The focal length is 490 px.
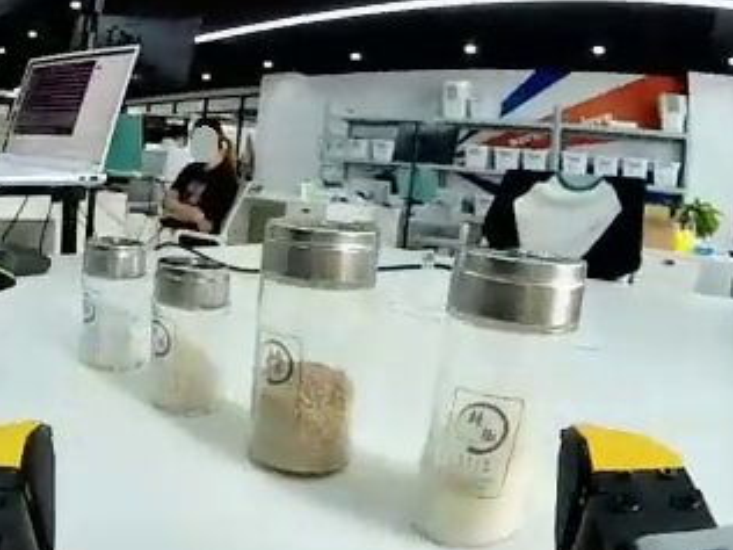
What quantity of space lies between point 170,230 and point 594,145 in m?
4.088

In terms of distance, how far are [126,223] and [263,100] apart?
3755mm

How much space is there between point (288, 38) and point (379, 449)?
18.630 feet

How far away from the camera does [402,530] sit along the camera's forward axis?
0.190 metres

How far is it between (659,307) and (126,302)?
0.809 m

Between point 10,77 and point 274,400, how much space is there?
6.037m

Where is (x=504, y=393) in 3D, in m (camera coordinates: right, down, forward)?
(0.049, 0.042, 0.166)

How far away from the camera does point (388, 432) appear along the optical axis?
11.15 inches

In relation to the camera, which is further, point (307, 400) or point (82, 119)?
point (82, 119)

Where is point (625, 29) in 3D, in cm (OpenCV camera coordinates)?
(275.2, -238.4, 407.1)

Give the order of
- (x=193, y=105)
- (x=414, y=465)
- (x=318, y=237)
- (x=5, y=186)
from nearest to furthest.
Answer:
(x=318, y=237) < (x=414, y=465) < (x=5, y=186) < (x=193, y=105)

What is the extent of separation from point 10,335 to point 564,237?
1160mm

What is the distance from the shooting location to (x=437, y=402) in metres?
0.185

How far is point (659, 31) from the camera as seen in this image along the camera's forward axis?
153.76 inches

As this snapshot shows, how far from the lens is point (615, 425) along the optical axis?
11.85 inches

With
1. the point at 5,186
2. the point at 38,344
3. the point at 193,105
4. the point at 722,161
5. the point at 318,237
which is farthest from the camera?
the point at 193,105

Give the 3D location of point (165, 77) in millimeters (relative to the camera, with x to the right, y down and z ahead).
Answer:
(-823, -809, 1788)

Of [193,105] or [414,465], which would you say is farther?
[193,105]

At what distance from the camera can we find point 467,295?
0.171 m

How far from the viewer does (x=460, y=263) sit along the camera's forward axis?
0.177 meters

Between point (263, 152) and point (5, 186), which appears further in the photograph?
point (263, 152)

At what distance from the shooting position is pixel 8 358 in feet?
0.893

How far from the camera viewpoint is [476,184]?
5168mm
